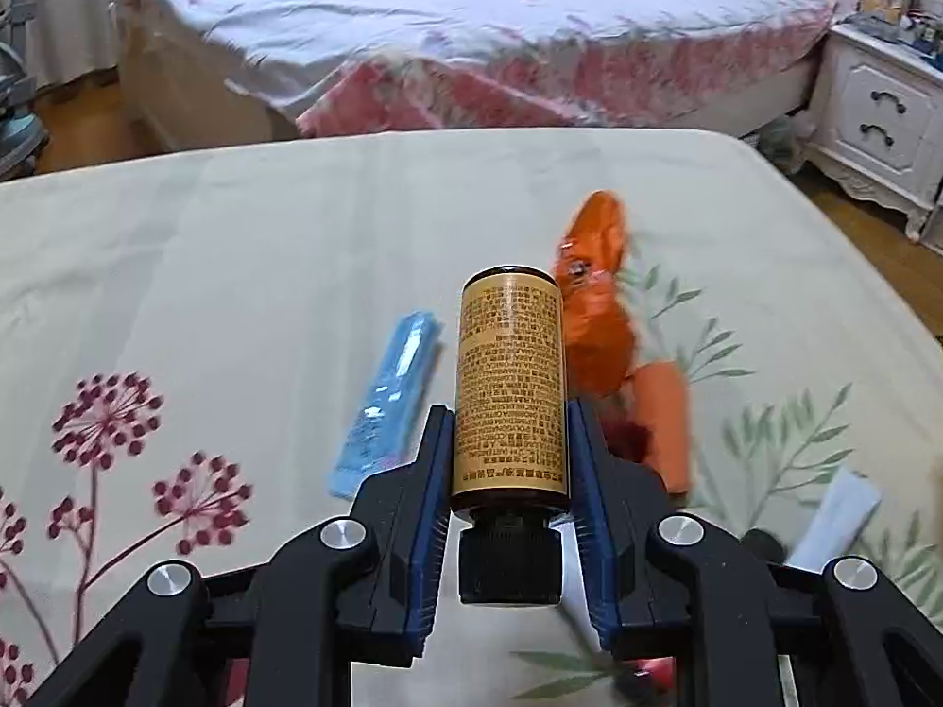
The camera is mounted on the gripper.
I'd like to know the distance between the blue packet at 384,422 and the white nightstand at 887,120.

I'd say 188.2 cm.

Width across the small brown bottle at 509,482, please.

Best guess: 2.1 cm.

